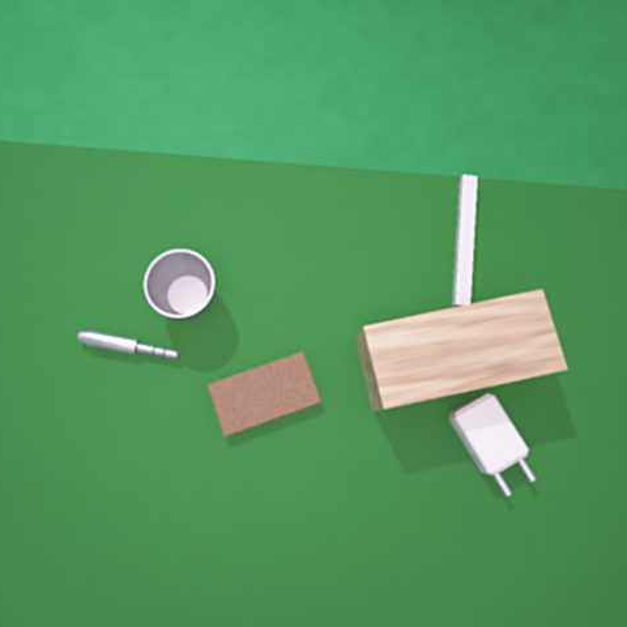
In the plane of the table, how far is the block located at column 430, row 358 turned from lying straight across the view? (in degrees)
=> ~13 deg
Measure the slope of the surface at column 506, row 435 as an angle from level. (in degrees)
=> ~1 deg
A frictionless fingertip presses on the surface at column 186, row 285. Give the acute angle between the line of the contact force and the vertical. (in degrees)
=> ~0 deg
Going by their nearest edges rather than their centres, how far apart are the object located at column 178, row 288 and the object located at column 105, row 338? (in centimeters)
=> ~2.2 cm
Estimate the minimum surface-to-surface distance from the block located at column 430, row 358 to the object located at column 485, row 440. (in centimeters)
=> ~0.4 cm
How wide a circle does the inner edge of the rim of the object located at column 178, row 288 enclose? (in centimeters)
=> ~4.4 cm
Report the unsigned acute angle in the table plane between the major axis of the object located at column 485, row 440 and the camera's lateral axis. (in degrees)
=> ~60 deg
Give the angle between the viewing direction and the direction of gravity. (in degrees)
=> ~12 deg
